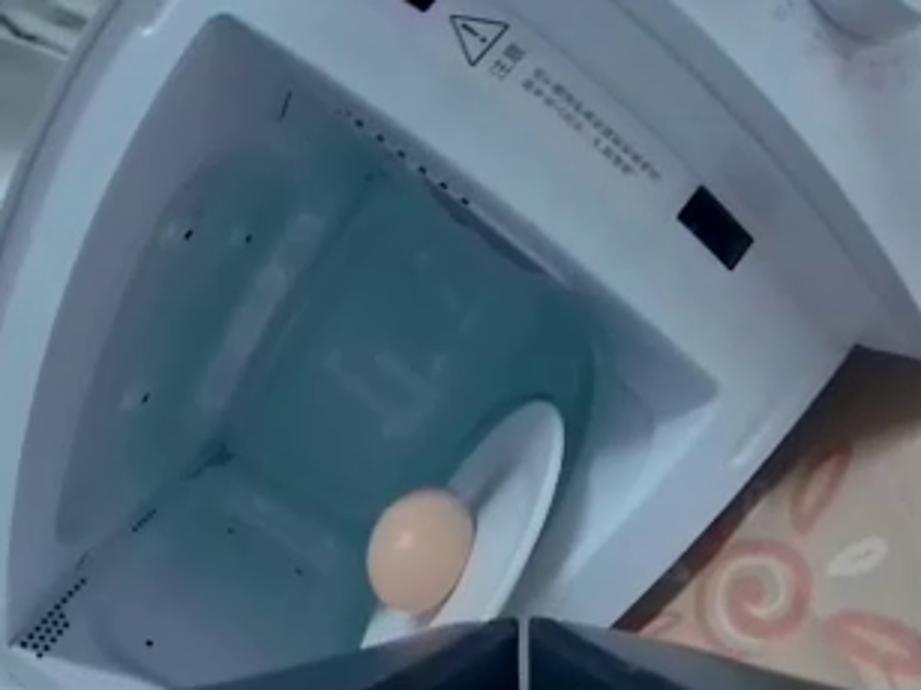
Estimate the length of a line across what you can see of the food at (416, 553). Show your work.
True span ≈ 5.4 cm
Endpoints: (391, 611), (445, 491)
Apparent span = √((445 − 391)² + (611 − 491)²) = 132 px
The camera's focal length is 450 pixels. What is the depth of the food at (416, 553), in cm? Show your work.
Depth = focal length × true span ÷ apparent span = 450 × 5.4 ÷ 132 = 18.4 cm
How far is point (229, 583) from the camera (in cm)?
27.0
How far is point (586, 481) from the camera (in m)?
0.171
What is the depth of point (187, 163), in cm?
11.9
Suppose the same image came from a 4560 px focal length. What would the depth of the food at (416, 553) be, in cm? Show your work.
Depth = focal length × true span ÷ apparent span = 4560 × 5.4 ÷ 132 = 186.5 cm
